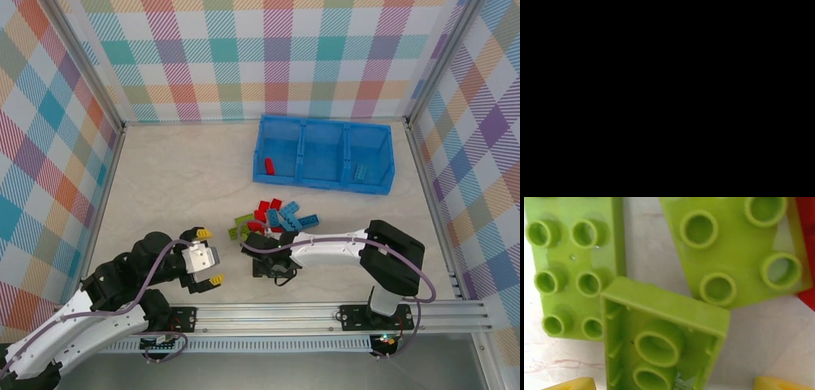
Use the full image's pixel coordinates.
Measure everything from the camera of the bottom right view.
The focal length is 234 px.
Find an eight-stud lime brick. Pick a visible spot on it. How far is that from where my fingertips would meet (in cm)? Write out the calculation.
Where the fingertips would meet: at (673, 388), depth ≈ 9.3 cm
Eight-stud lime brick: at (572, 247), depth ≈ 7.8 cm
Forward = object depth − fingertip depth = 7.8 − 9.3 = -1.5 cm
Right of the fingertips ≈ -3.4 cm
Down from the fingertips ≈ -5.3 cm
Distance = √(forward² + right² + down²) = √((-1.5)² + (-3.4)² + (-5.3)²) = 6.5 cm
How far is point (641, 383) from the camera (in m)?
0.076
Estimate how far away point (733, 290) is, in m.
0.061
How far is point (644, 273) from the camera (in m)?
0.086
